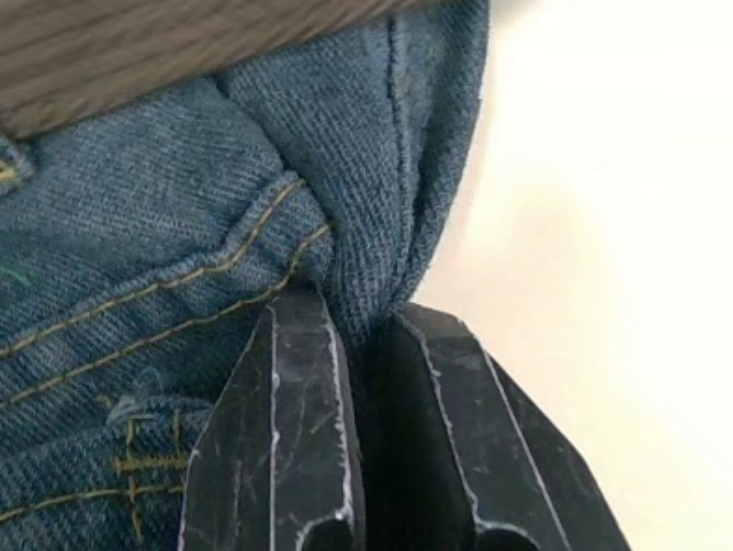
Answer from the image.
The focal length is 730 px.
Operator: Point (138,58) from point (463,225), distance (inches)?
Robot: 2 in
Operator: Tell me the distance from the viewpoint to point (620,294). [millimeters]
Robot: 110 mm
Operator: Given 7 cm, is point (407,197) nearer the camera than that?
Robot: No
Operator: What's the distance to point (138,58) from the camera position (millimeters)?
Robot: 91 mm
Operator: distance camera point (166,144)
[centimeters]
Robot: 9 cm
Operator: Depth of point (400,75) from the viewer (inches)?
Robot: 4 in
